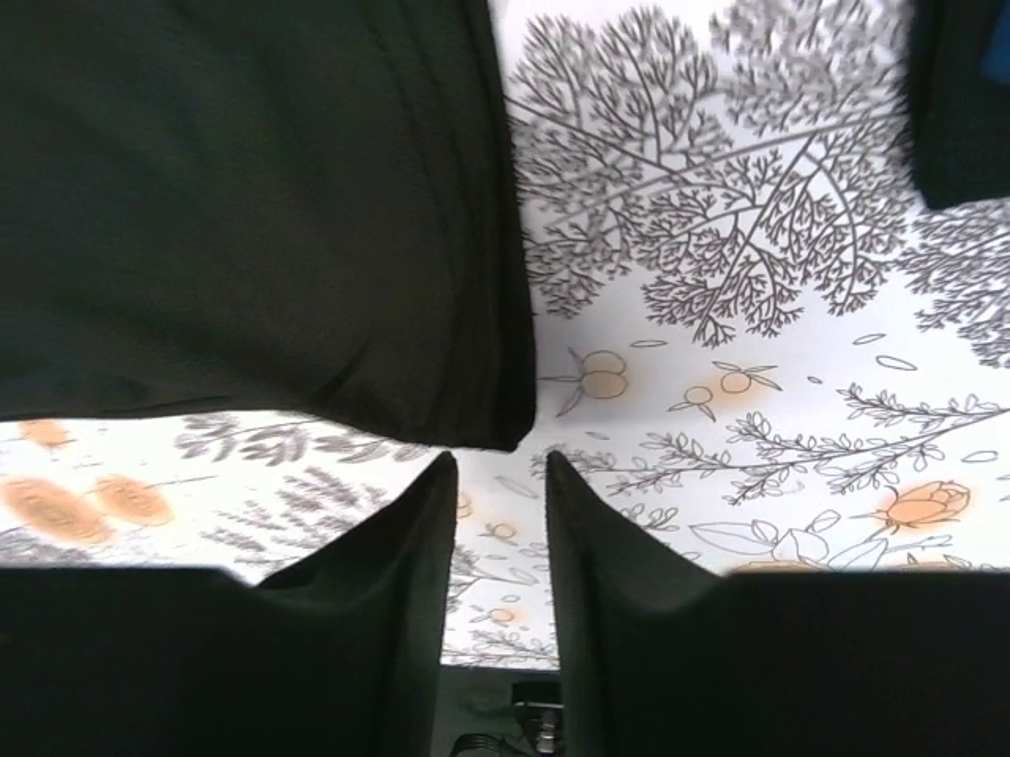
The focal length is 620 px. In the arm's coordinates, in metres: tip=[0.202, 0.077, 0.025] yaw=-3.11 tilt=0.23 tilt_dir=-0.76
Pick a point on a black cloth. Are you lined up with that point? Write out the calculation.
Black cloth: pixel (261, 212)
Spot straight below the gripper: (507, 432)
Error right in the picture: about -0.052 m
Error up in the picture: about 0.056 m
Picture right, in the arm's axes = (cos(yaw), sin(yaw)) = (cos(-3.11), sin(-3.11)) = (-1.000, -0.032)
Picture up, in the arm's axes = (-sin(yaw), cos(yaw)) = (0.032, -1.000)
Move = error right * picture right + error up * picture up = -0.052 * (-1.000, -0.032) + 0.056 * (0.032, -1.000) = (0.054, -0.054) m
New position = tip + move = (0.202, 0.077) + (0.054, -0.054) = (0.256, 0.023) m
Distance to move = sqrt(0.054^2 + (-0.054)^2) = 0.076 m
Lined up (within 0.02 m)? 0.076 >= 0.02, so no
